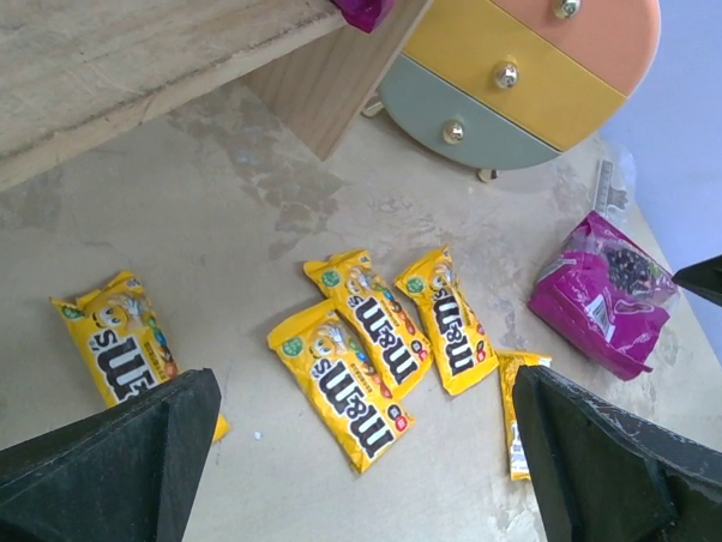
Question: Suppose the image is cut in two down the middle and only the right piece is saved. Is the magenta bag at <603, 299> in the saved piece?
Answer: yes

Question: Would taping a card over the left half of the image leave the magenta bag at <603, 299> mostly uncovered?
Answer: yes

